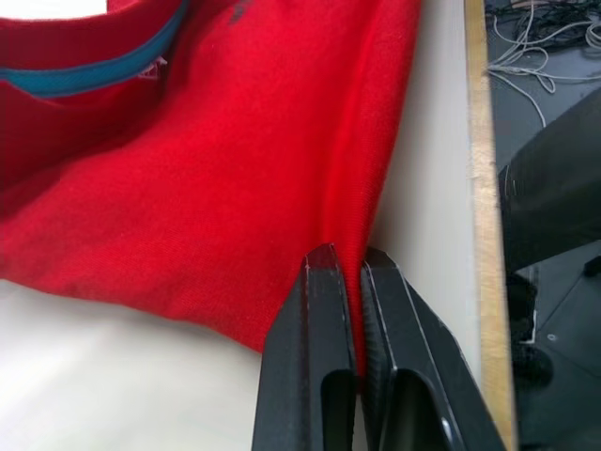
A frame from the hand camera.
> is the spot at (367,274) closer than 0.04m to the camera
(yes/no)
no
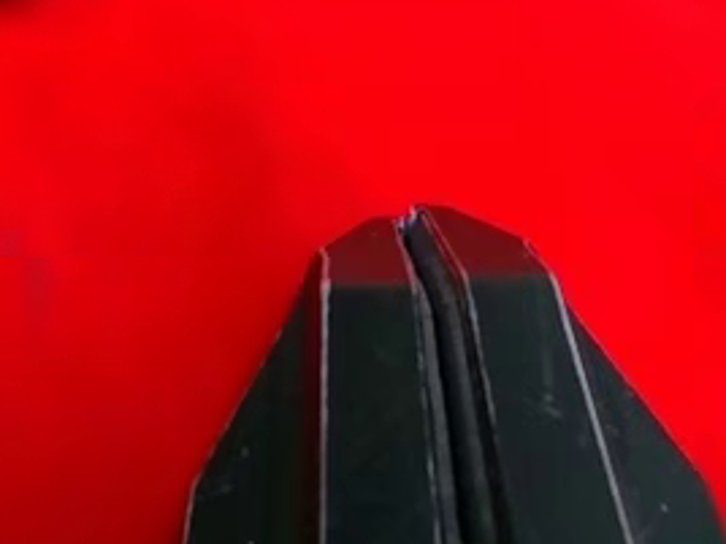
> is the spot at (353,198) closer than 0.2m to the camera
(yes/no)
yes
